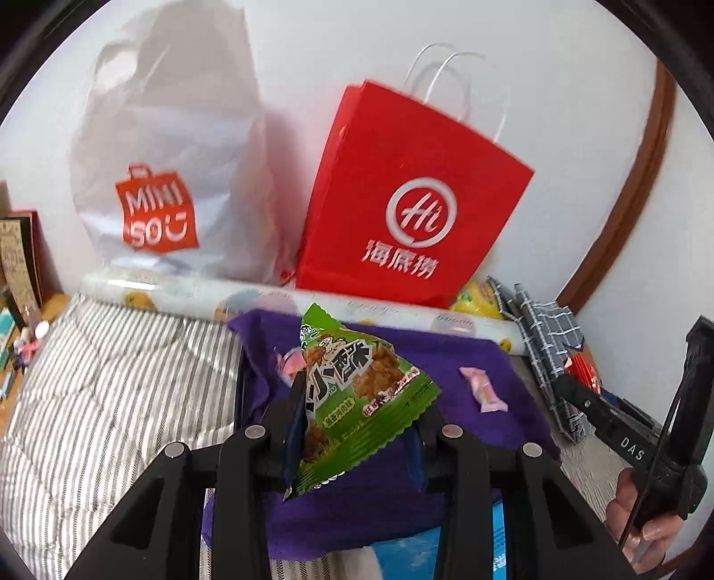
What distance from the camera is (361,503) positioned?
0.172 m

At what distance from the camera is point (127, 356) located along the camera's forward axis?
0.192 m

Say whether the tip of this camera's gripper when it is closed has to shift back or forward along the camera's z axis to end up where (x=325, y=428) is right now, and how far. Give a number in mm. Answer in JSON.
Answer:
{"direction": "back", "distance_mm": 41}

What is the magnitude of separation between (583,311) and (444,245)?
559 mm

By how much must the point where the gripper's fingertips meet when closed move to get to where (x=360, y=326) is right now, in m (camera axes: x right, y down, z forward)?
(0.009, -0.018, 0.160)

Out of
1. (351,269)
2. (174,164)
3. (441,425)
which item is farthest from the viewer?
(351,269)

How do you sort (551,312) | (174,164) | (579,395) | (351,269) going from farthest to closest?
(551,312) > (351,269) > (174,164) > (579,395)

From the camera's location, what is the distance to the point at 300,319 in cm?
26.6

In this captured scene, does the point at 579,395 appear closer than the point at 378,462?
Yes

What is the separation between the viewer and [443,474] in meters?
0.065

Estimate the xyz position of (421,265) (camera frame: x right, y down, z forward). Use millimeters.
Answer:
(86, -57, 332)

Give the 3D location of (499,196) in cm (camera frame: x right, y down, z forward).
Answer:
(17.6, -13.6, 27.4)

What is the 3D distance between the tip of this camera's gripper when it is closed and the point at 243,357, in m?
0.119

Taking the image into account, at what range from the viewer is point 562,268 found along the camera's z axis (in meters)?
0.531

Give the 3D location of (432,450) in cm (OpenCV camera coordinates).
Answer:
(2.4, 4.1, 7.1)

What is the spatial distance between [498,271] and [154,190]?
585mm

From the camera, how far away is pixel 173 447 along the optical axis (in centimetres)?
6.4

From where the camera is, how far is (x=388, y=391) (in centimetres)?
8.7

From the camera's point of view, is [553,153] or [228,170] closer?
[228,170]

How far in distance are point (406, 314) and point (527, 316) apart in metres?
0.245

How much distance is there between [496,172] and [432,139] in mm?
88

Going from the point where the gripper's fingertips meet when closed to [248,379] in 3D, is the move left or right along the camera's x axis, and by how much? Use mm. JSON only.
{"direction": "left", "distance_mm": 84}

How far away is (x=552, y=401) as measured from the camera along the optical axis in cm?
32.6

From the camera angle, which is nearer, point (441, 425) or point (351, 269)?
point (441, 425)

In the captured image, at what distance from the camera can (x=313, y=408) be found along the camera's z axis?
9.5 cm

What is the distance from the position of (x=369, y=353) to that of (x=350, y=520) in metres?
0.149

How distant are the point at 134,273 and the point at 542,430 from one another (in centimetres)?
48.6
